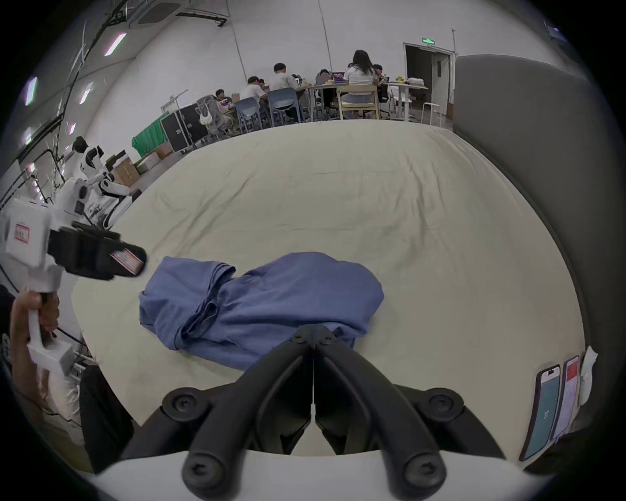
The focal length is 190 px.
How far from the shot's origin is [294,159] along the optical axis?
1.914ft

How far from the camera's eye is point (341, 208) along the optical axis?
0.37m

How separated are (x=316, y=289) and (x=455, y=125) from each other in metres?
1.29

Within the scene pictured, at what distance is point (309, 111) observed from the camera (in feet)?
9.14

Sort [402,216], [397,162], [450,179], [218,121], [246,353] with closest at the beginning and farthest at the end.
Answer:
[246,353]
[402,216]
[450,179]
[397,162]
[218,121]

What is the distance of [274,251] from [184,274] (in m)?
0.17

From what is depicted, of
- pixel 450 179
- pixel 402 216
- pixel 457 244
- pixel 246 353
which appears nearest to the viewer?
pixel 246 353

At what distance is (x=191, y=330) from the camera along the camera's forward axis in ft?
0.62

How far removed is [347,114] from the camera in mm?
2472

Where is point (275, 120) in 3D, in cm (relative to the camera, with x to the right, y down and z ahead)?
(-66.5, -228.9, 271.1)

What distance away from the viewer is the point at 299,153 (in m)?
0.62

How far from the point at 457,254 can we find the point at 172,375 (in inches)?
20.02

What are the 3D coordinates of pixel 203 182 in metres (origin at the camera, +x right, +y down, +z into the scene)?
(-0.429, -0.267, 0.616)

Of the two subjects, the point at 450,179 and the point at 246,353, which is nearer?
the point at 246,353

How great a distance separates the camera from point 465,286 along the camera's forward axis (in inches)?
8.68

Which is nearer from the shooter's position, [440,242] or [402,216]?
[440,242]

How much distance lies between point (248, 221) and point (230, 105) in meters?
4.36

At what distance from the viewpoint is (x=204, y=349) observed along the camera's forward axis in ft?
0.67

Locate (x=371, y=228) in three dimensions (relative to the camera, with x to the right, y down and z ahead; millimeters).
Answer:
(107, -40, 326)

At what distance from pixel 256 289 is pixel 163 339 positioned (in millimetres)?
153

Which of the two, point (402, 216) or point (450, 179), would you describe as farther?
point (450, 179)

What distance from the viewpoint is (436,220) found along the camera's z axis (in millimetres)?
315

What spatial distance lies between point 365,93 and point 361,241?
2639mm
